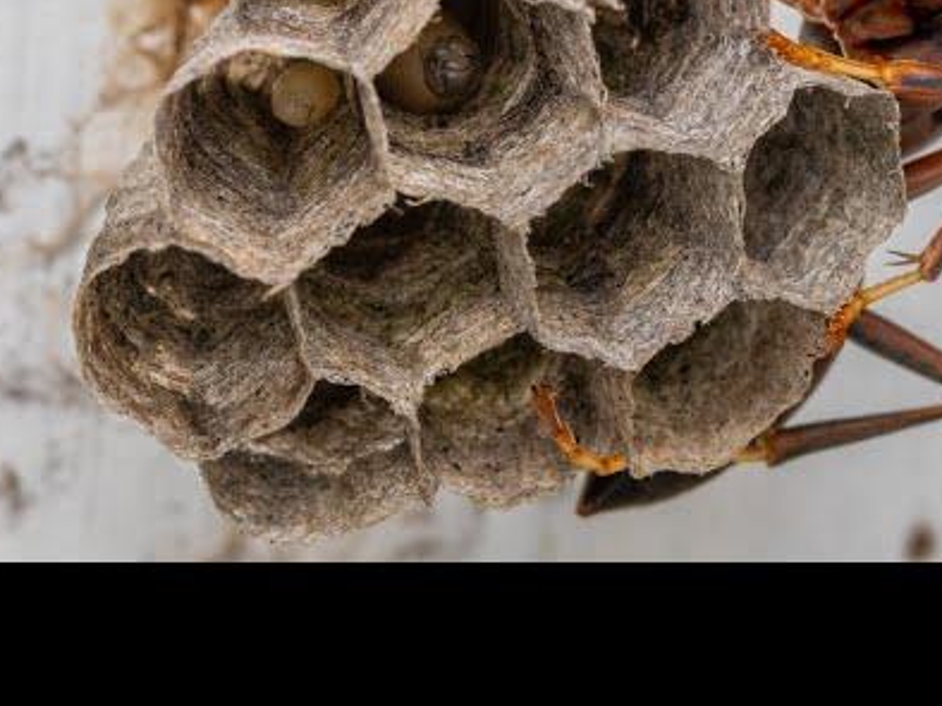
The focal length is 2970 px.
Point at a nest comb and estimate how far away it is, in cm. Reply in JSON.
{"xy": [484, 199], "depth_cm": 7.5}
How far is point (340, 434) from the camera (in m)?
0.079
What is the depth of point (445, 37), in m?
0.080
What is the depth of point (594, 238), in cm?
8.1
